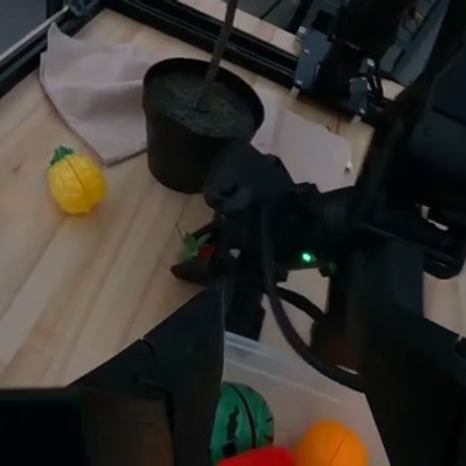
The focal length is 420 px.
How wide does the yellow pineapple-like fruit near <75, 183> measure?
0.053 m
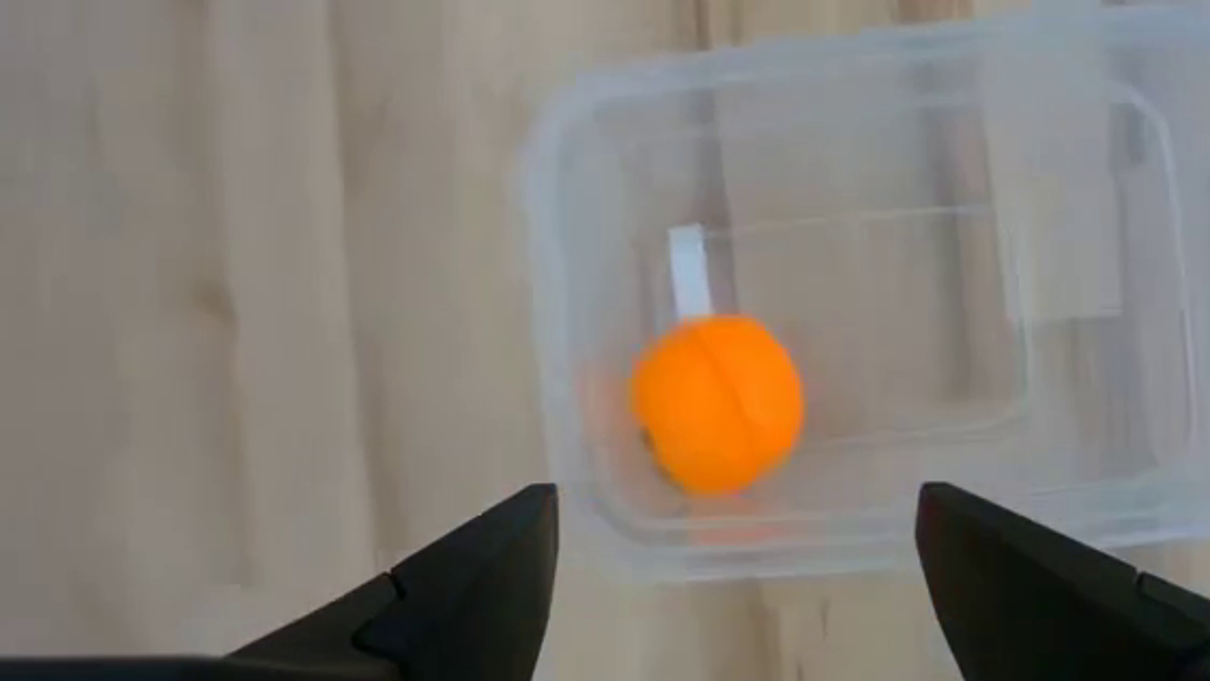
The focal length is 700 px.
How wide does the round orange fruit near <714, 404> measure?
0.046 m
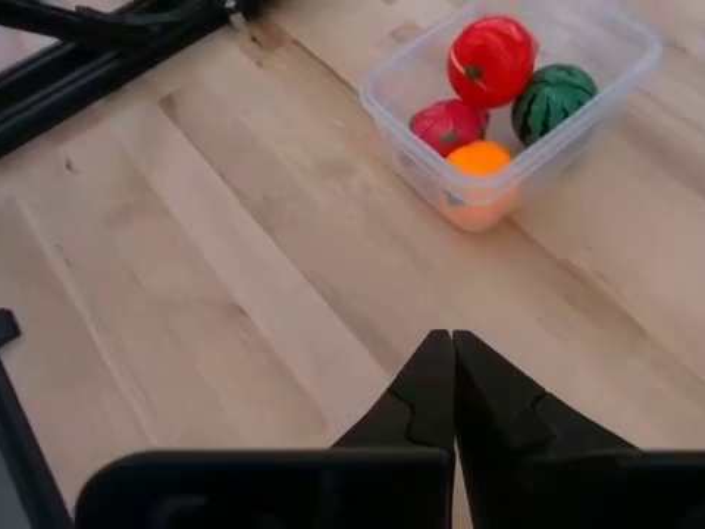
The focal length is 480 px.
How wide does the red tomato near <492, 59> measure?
0.060 m
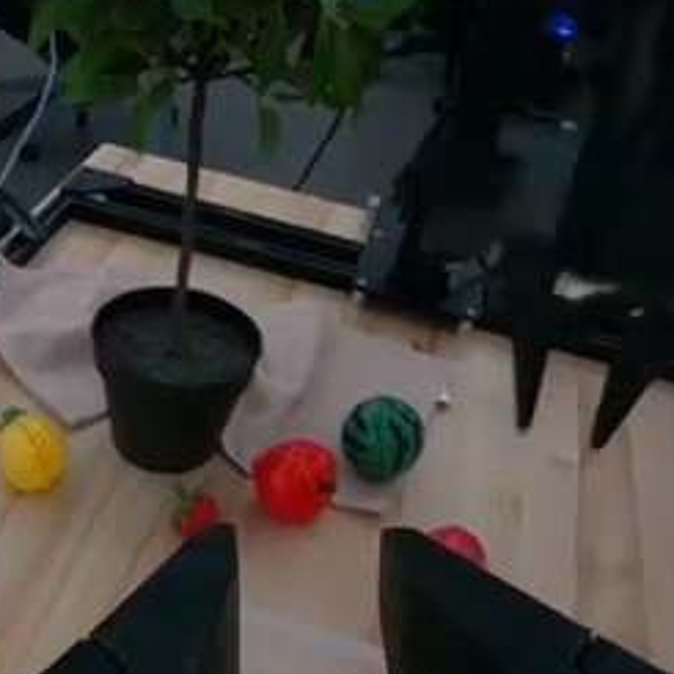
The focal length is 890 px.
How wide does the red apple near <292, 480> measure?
0.055 m
